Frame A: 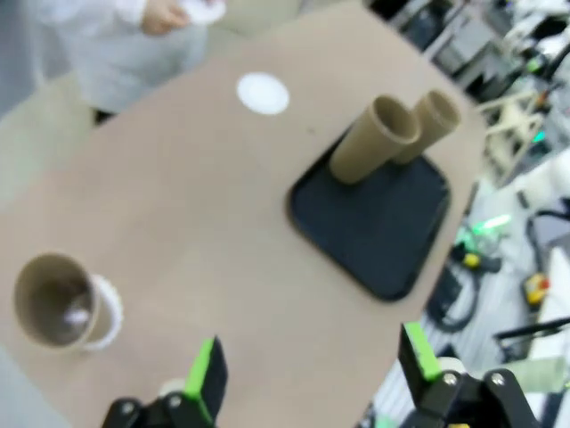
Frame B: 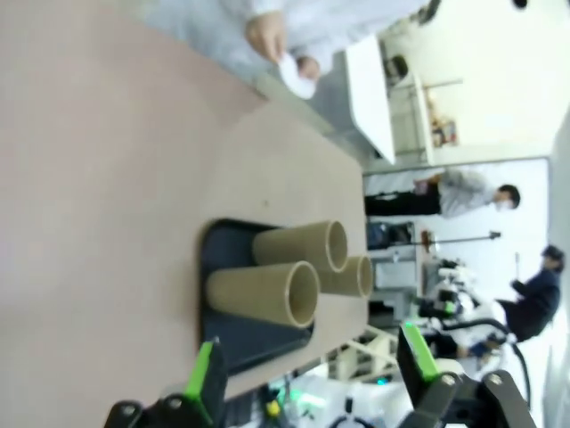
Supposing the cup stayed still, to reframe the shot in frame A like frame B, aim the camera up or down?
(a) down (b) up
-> (b)
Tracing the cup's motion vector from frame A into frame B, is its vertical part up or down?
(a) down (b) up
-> (a)
